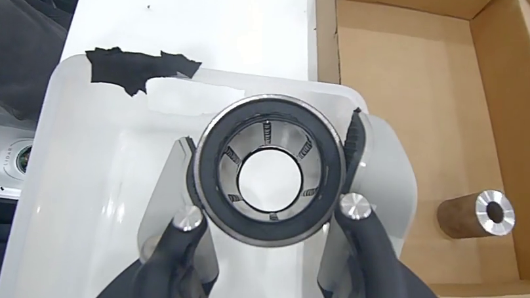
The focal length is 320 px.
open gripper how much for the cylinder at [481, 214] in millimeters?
37 mm
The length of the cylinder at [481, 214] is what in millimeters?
63 mm
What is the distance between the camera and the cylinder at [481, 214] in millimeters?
253 mm
